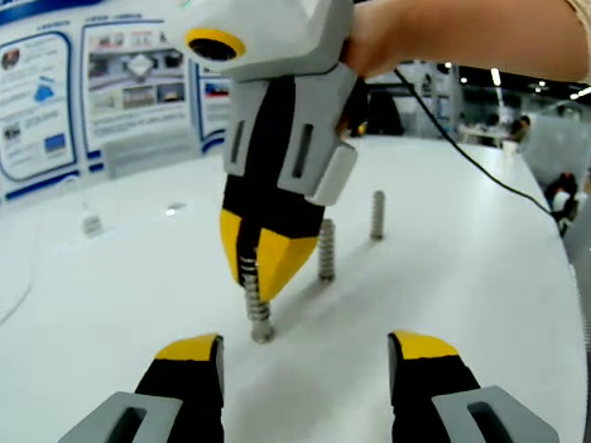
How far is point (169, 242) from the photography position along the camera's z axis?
328 millimetres

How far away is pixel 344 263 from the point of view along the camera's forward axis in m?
0.269

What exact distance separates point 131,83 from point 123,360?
7.227ft

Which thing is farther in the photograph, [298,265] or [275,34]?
[298,265]

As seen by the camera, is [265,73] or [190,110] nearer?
[265,73]

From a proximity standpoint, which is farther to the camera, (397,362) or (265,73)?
(265,73)

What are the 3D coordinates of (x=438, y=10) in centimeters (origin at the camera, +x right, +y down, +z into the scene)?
(9.0, -13.2, 11.1)

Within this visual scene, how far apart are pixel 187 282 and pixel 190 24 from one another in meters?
0.227

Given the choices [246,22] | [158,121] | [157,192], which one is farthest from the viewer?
[158,121]

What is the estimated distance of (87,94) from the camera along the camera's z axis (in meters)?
1.374

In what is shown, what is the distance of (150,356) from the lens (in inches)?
6.14

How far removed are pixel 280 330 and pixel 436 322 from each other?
0.390ft

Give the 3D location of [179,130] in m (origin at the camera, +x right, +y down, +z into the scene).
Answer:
(-0.489, -0.379, 1.010)

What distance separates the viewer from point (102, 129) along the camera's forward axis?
155.4 centimetres

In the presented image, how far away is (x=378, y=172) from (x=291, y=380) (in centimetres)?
59.2

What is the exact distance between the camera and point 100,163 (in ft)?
5.294

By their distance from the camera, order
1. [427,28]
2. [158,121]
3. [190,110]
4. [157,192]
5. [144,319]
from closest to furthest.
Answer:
[427,28] < [144,319] < [157,192] < [158,121] < [190,110]

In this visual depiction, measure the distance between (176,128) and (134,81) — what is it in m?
1.223

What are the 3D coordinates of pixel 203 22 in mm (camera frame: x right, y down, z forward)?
(-35, -74, 76)

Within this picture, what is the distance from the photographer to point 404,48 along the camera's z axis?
132 mm

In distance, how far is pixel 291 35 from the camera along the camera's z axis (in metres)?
0.085

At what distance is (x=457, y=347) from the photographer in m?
0.148

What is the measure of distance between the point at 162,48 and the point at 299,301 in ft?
7.763
